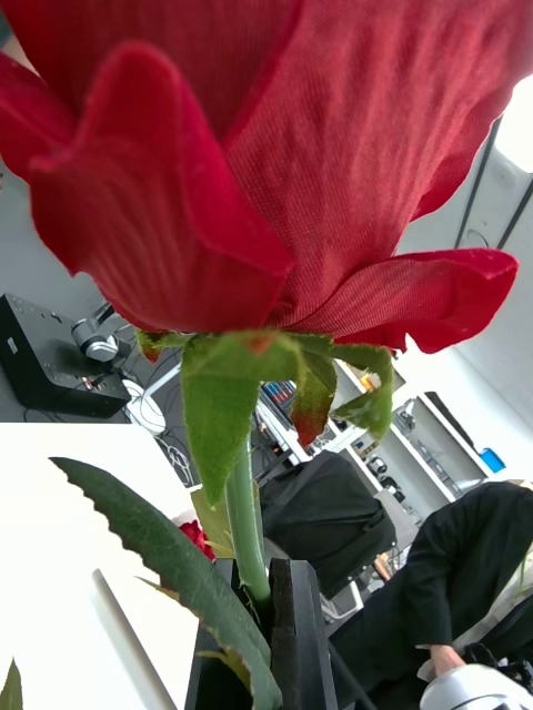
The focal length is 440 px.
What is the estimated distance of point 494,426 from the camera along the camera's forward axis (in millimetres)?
4957

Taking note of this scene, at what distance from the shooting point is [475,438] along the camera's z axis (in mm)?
4973

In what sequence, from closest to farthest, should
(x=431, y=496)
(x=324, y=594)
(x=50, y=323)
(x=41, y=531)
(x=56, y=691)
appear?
(x=56, y=691), (x=41, y=531), (x=324, y=594), (x=50, y=323), (x=431, y=496)

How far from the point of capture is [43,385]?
6.428 ft

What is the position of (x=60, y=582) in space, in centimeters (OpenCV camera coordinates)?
(-25.0, 28.1, 53.1)

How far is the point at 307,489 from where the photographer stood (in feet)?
6.17

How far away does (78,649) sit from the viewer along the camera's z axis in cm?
48.8

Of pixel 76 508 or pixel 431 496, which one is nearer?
pixel 76 508

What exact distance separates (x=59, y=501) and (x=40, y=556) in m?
0.10

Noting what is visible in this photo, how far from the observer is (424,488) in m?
4.81

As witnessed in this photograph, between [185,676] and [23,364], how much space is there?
1.79 metres

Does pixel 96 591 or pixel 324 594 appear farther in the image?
pixel 324 594

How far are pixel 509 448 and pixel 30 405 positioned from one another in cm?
487.0

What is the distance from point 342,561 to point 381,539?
0.21 metres

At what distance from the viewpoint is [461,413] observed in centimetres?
506.2

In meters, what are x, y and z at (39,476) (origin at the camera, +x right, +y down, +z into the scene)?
(-0.325, 0.176, 0.626)

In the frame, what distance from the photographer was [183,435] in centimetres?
334.2

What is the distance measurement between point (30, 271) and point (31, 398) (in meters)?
1.42

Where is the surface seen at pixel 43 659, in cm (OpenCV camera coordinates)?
(-22.9, 31.7, 44.8)

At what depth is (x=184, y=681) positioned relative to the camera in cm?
57.3

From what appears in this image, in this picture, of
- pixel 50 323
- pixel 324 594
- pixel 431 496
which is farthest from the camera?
pixel 431 496

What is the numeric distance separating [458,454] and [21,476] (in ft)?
16.22

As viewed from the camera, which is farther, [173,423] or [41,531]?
[173,423]
